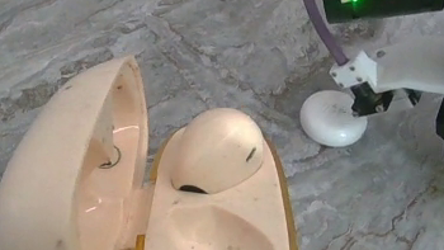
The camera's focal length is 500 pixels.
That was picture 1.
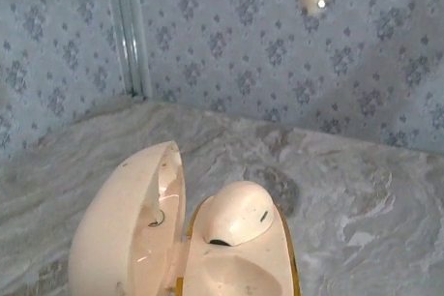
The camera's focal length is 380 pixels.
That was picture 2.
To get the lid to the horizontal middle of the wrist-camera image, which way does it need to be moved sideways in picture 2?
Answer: Right
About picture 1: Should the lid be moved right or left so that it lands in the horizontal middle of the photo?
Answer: Right
